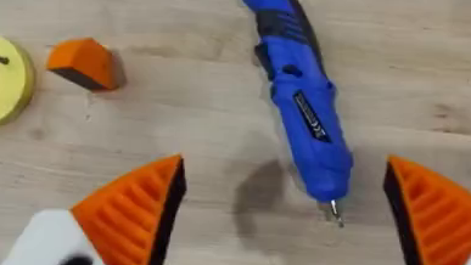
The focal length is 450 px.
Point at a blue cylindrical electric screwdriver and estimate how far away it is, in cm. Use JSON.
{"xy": [287, 49], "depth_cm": 38.1}
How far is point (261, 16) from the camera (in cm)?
39.2
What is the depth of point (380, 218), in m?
0.403
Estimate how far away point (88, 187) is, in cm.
41.1
